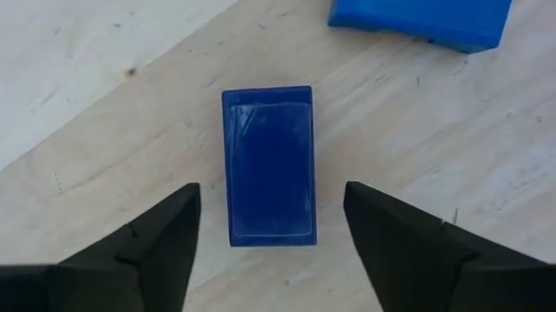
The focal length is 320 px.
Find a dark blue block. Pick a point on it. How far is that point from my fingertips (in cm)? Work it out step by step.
Where the fingertips would meet: at (271, 193), depth ≈ 11.0 cm
Dark blue block: at (269, 123), depth ≈ 12.1 cm
Ahead = object depth - fingertip depth = 12.1 - 11.0 = 1.1 cm
Right of the fingertips ≈ 0.0 cm
Down from the fingertips ≈ -2.4 cm
Total distance = √(ahead² + right² + down²) = √(1.1² + 0.0² + (-2.4)²) = 2.6 cm
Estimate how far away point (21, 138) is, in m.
0.15
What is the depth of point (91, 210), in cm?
15.2
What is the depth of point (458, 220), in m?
0.14
